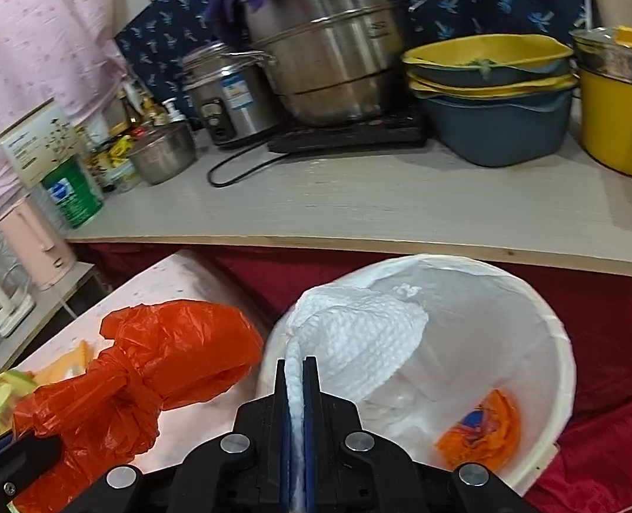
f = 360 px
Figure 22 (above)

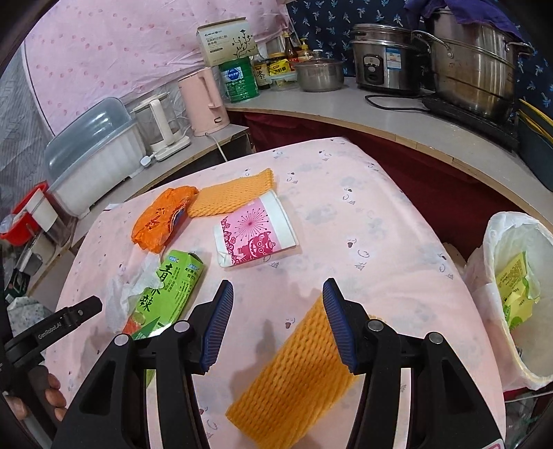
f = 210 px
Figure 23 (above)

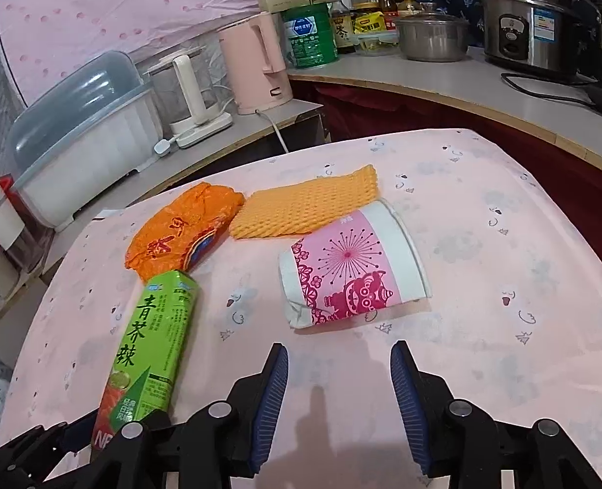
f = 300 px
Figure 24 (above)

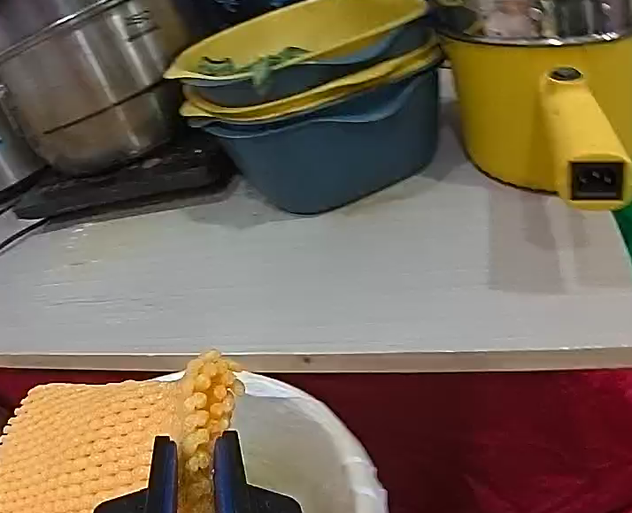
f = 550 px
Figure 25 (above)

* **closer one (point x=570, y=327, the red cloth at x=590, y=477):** point x=570, y=327
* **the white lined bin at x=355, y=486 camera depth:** 10 inches
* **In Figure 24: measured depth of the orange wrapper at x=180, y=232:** 11 inches
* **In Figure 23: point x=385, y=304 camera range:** 7 inches
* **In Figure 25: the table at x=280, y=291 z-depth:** 15 inches
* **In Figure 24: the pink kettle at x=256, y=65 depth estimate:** 24 inches
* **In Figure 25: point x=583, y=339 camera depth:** 11 inches
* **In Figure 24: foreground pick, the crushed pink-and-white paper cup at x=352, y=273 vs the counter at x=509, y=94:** the crushed pink-and-white paper cup
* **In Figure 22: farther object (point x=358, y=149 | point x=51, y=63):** point x=51, y=63
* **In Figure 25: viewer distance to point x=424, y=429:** 20 inches
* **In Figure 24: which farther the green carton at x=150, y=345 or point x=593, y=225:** point x=593, y=225
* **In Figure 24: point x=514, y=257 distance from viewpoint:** 7 inches
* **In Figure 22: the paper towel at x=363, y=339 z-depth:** 6 inches
